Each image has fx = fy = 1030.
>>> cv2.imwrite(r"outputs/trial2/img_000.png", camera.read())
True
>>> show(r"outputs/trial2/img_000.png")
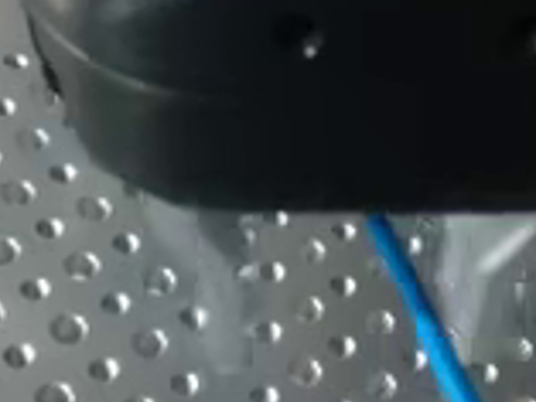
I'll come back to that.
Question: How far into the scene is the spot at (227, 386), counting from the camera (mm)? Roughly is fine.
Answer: 252

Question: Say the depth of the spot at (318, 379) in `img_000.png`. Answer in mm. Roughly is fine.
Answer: 260

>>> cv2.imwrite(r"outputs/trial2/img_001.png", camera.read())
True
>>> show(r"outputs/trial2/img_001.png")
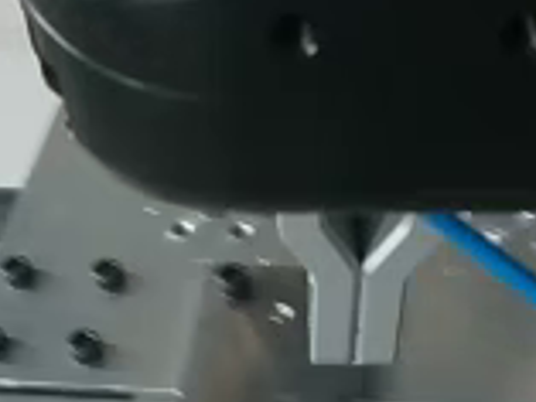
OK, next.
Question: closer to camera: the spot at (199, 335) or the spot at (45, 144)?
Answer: spot at (199, 335)

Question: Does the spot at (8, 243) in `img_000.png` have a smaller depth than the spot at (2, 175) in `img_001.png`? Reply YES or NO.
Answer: YES

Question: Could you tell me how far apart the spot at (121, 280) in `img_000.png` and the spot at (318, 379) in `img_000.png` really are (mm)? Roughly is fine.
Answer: 57

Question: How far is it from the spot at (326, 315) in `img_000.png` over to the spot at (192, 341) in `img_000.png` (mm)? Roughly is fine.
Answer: 38

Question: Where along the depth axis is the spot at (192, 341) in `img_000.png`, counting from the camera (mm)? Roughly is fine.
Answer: 258

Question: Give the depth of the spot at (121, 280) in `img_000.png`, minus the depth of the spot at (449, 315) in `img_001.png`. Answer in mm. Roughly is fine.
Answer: -44

